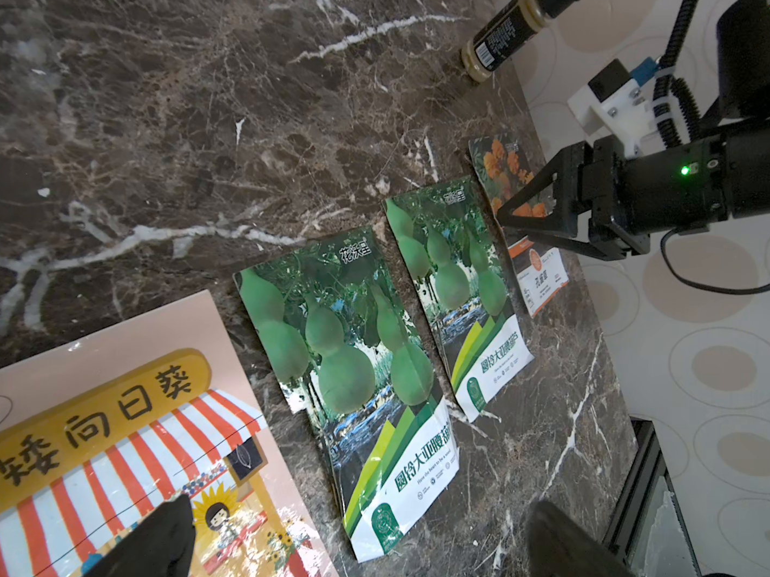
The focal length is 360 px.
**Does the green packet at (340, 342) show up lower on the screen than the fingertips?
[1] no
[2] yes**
[1] no

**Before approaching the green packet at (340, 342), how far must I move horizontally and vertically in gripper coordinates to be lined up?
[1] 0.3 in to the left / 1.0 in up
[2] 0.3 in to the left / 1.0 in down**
[2] 0.3 in to the left / 1.0 in down

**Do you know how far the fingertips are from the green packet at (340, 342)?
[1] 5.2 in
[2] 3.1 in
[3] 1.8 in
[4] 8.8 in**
[1] 5.2 in

